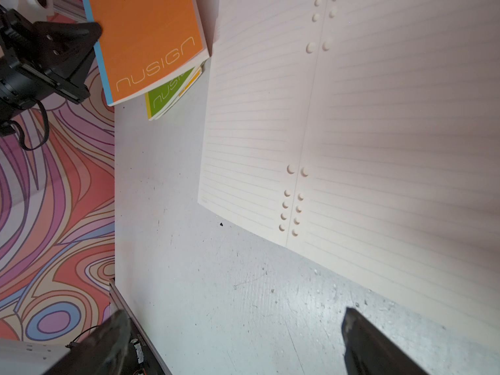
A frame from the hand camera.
**gripper cam: up or down to line up with the orange notebook?**
up

**How far is the orange notebook beyond where the jaws currently end, along the gripper axis?**
0.262 m

**whats the distance gripper tips -> the lined sheet at (261,63)**
0.208 m

**Relative to the hand, does the orange notebook fall on the left or right?**
left

